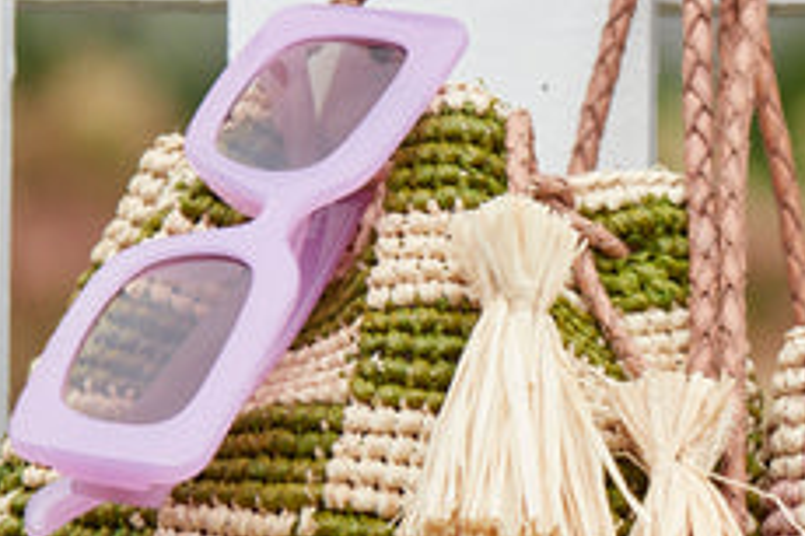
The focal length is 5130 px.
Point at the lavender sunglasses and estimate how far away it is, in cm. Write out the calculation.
Location: (229, 282)
Opposite edges: (29, 534), (397, 19)
Apparent size = sqrt((397 - 29)**2 + (534 - 19)**2) = 633 px
Real size ~ 15.4 cm
Distance = focal length * real size / apparent size = 5130 * 15.4 / 633 = 124.8 cm
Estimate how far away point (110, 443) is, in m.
1.218
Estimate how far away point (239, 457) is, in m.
1.245
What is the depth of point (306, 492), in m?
1.241
